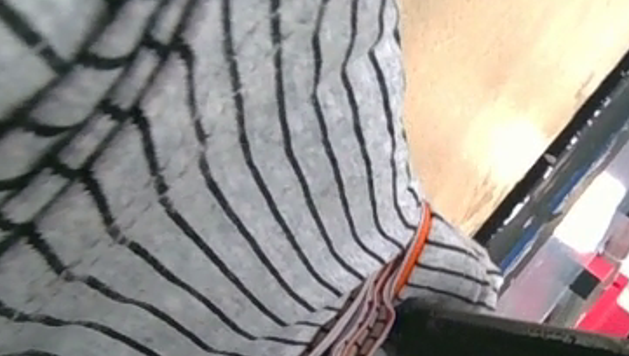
Where along the depth axis is pixel (189, 318), counting from the camera? Answer in a sentence. Measured from the camera, pixel (189, 318) is 12.4 cm away.
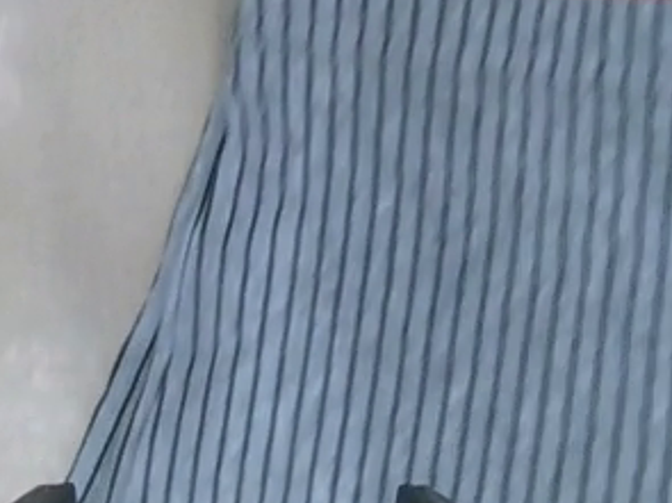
Where along the depth axis is pixel (158, 353), counting from the camera? Answer in a sentence. Measured from the camera, pixel (158, 353) is 26.2 cm away.
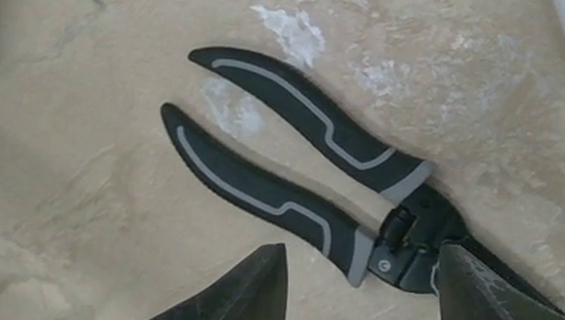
Where along the depth axis is pixel (564, 97), counting from the camera? Answer in a sentence. Measured from the camera, pixel (564, 97) is 21.4 cm away.
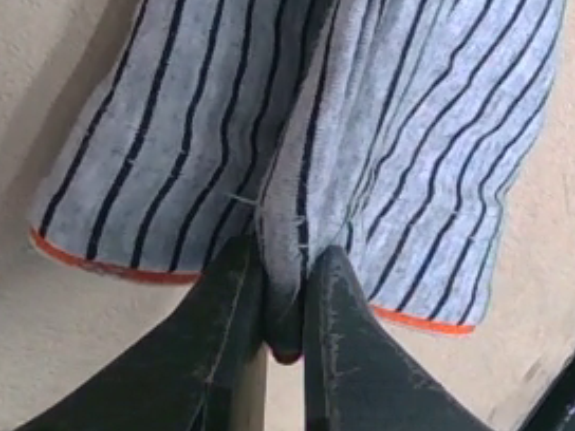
Where along the depth axis is pixel (79, 100), counting from the camera? Answer in a sentence. Measured from the camera, pixel (79, 100) is 14.3 cm away.
